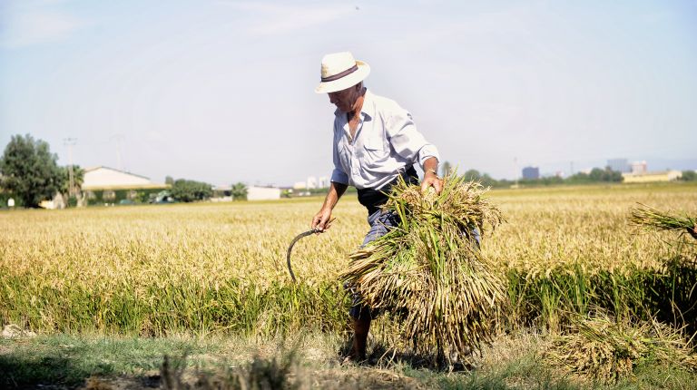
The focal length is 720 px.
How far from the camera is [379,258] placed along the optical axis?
16.5 feet

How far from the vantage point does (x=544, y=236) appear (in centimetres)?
1033

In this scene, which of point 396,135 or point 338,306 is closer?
point 396,135

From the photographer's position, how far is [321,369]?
14.8 ft

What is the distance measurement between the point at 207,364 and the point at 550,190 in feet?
218

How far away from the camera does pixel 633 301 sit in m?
6.70

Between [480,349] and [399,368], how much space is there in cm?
85

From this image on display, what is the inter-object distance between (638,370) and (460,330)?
1577 mm

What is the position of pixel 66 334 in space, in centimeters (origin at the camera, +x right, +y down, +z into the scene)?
(-274, 136, 698)

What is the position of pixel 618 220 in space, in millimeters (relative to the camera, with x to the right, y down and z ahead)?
(6645, 637, 17656)

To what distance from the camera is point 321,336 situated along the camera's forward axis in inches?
258

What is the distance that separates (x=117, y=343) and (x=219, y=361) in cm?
123

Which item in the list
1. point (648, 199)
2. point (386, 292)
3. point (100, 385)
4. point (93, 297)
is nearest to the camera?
point (100, 385)

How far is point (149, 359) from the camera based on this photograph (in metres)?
5.04

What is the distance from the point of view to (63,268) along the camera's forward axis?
29.1 feet

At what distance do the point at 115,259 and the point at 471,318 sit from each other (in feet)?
19.5

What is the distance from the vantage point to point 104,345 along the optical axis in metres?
5.77

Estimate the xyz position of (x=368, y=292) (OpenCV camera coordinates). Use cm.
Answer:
(14, 67, 495)

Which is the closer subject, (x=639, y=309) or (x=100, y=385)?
(x=100, y=385)

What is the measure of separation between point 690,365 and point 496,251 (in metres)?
2.69

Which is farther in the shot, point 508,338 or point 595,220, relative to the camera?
point 595,220

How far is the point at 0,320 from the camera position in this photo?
328 inches

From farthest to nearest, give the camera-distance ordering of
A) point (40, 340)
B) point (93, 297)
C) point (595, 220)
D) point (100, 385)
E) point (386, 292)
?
1. point (595, 220)
2. point (93, 297)
3. point (40, 340)
4. point (386, 292)
5. point (100, 385)
